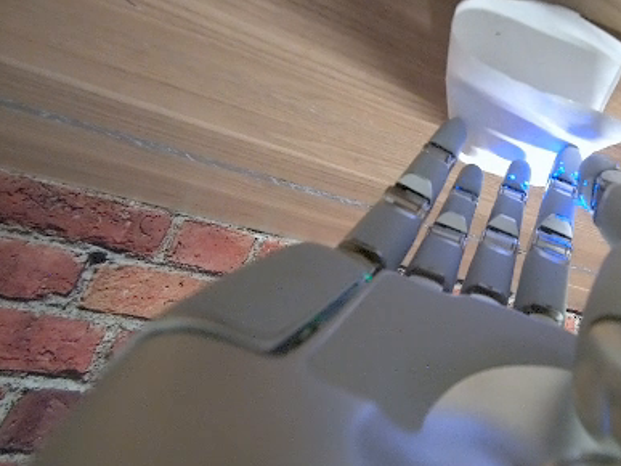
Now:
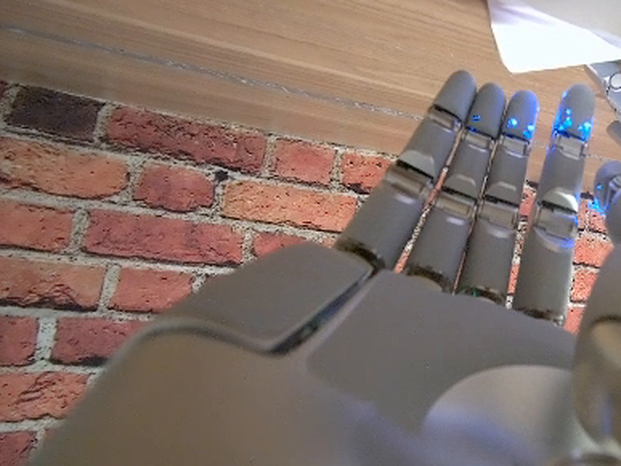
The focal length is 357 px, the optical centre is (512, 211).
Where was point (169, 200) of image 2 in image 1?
[8, 283]
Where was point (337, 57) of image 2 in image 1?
[244, 118]
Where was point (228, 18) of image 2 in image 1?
[110, 58]
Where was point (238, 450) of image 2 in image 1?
on the gripper
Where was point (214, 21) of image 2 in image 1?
[92, 61]
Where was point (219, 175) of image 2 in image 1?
[93, 257]
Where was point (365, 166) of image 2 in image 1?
hidden
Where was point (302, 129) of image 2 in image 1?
[215, 210]
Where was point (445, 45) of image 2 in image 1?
[363, 111]
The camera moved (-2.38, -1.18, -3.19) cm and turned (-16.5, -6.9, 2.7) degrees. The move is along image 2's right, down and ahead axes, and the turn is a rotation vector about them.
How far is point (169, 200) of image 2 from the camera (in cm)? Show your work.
Match in image 1: (8, 283)
Lens distortion: small
Corrected for the turn = (8, 283) rotated by (16.5, 6.9, -2.7) degrees = (128, 195)
Shift in x = 128 - 169 = -41 px
Pixels from centre = 128 - 512 = -384 px
Depth = (focal length * move right - pixels from centre * move ahead) / shift = (357 * (-2.38) - (-384) * (-3.19)) / (-41) = (-849.66 - 1224.96) / (-41) = -2074.62 / (-41) = 50.6 cm
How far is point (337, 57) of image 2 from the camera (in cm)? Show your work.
Match in image 1: (244, 118)
Lens distortion: small, but non-square pixels can throw off triangulation
Depth ~ 26.0 cm
